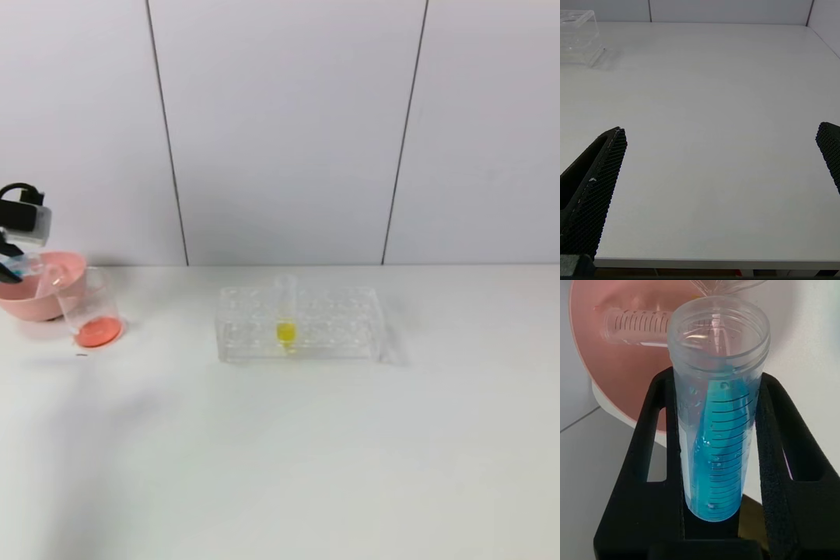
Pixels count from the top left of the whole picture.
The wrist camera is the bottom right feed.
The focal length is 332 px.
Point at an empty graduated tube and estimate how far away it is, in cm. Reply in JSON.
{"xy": [635, 325], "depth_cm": 26.6}
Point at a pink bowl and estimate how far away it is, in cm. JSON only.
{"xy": [614, 363], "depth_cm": 30.0}
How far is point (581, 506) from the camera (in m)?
0.538
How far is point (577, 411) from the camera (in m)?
0.427
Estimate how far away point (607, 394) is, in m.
0.291
